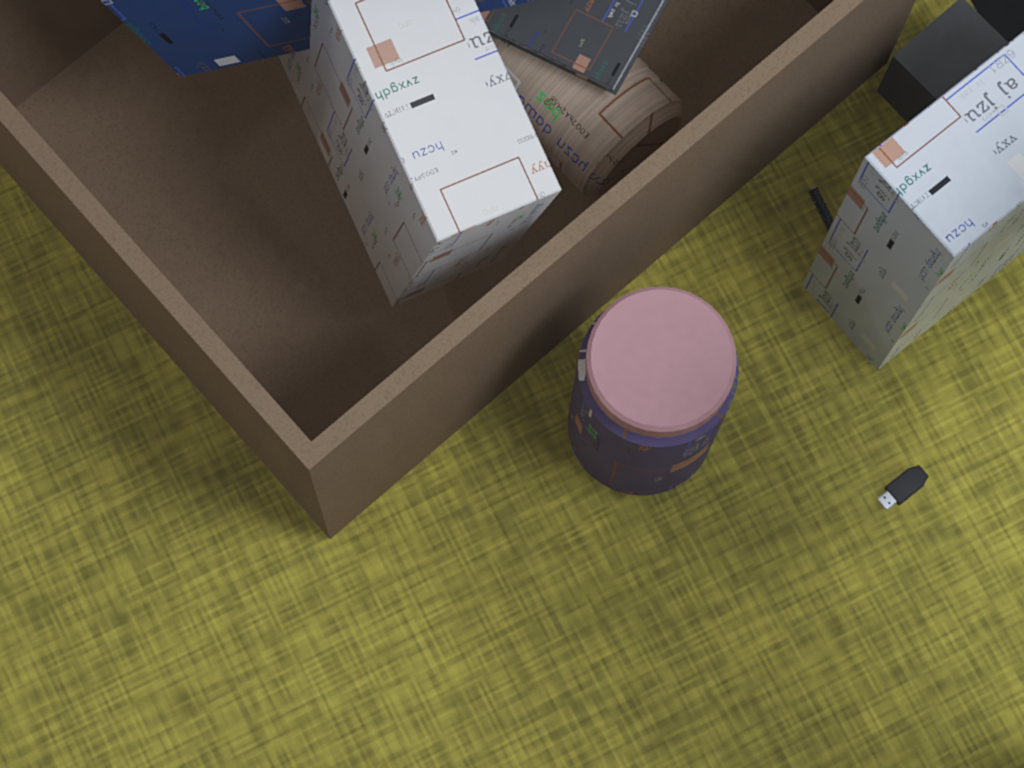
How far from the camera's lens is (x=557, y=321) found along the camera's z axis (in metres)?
1.18

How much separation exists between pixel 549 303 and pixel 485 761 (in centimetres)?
23.7

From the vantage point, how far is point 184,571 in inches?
47.16

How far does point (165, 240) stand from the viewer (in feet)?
4.06

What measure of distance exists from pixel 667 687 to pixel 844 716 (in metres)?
0.09

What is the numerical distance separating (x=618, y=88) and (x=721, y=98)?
102mm

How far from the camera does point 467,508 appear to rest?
3.967 ft

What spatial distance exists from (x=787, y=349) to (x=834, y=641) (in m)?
0.16

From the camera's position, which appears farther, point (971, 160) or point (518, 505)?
point (518, 505)

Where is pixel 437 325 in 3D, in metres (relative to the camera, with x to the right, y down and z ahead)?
(-0.039, -0.031, 1.230)

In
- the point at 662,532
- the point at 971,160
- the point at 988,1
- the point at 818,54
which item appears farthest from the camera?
the point at 988,1

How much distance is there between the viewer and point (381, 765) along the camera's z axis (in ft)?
3.86

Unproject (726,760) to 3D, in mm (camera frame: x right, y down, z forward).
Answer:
(109, 191, 1180)

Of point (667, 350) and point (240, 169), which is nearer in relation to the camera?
point (667, 350)

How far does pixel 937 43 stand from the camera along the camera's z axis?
1224 mm

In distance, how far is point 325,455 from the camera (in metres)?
1.04

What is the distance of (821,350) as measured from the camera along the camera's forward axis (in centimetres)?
123.4
